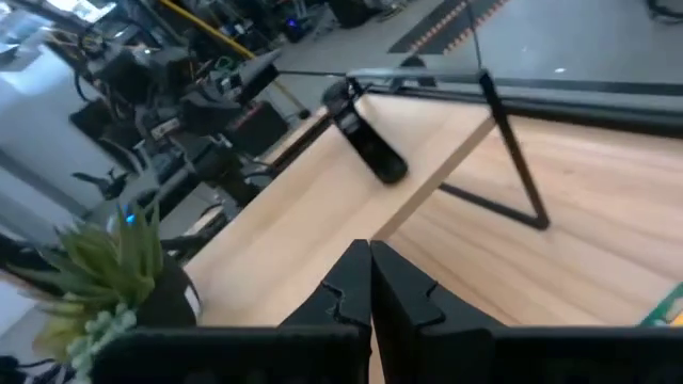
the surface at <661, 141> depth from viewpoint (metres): 0.32
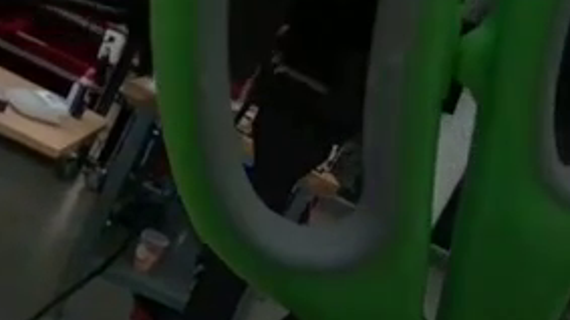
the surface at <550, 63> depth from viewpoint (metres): 0.07
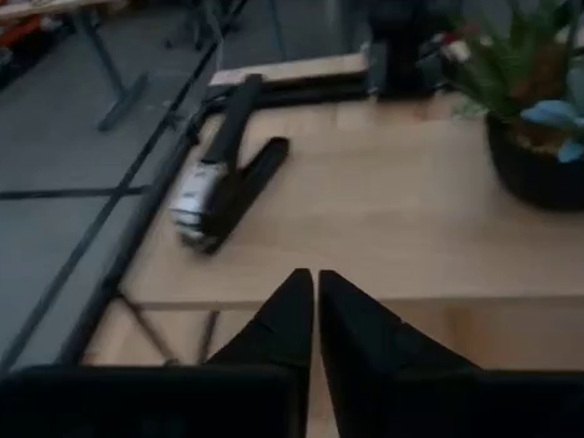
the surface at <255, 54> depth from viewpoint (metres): 3.11
